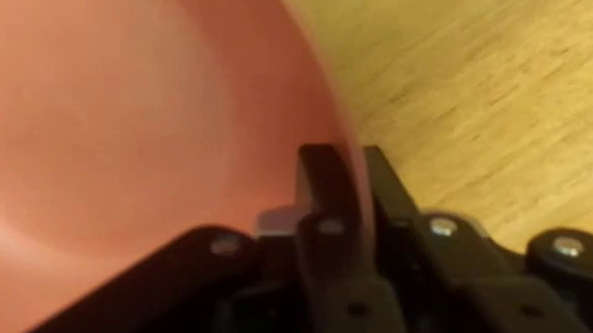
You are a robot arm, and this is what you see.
(1) Tell me how far into the scene the pink bowl @ (80, 104) sits, measured from the camera. Roughly is fine.
Solution: Approximately 23 centimetres.
(2) What is the distance between the camera and the spot at pixel (134, 172)? Roughly is fine.
Solution: Approximately 23 centimetres.
(3) What's the range from the camera to the spot at pixel (107, 210)? Roughly is fine.
Solution: Approximately 24 centimetres.
(4) What's the depth of the spot at pixel (208, 185) in this frame? Roughly is fine.
Solution: Approximately 23 centimetres.
(5) Give me the depth of the spot at pixel (184, 206). Roughly is fine.
Solution: Approximately 24 centimetres.
(6) how far the spot at pixel (145, 126) from the pink bowl @ (80, 104)
Roughly is fine.
Solution: Approximately 2 centimetres.
(7) From the camera's point of view, is the spot at pixel (107, 140) or the spot at pixel (562, 78) farther away?
Solution: The spot at pixel (562, 78).
(8) what depth is the spot at pixel (145, 126) at
Roughly is fine.
Solution: Approximately 23 centimetres.
